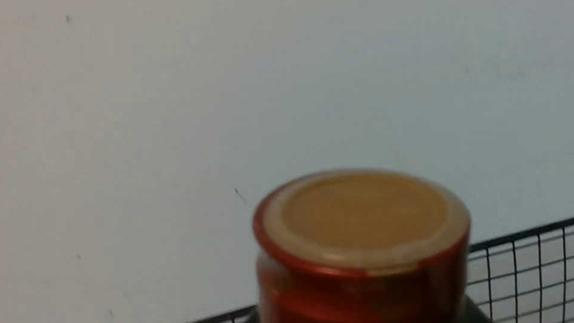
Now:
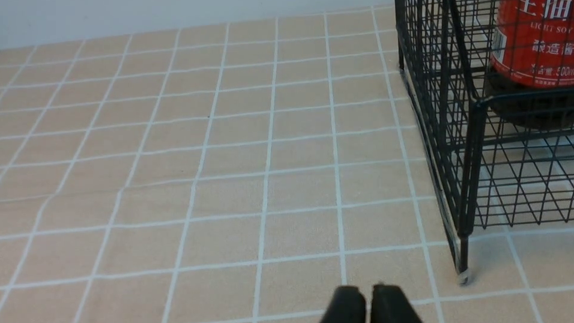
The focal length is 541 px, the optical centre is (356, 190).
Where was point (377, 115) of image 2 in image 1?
out of view
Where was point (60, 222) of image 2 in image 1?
out of view
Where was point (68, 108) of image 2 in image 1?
out of view
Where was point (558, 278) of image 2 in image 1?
out of view
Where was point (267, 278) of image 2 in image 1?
out of view
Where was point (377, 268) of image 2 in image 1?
out of view
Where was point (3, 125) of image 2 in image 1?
out of view
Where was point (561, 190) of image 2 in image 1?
out of view
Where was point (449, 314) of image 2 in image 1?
out of view
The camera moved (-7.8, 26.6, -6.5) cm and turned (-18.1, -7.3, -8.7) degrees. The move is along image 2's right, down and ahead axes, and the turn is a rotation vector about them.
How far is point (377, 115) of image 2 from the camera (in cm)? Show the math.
Match in image 1: out of view, so can't triangulate
Depth by eye ≈ 42.0 cm
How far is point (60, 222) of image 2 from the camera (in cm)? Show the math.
Match in image 1: out of view, so can't triangulate
Depth by eye ≈ 34.7 cm
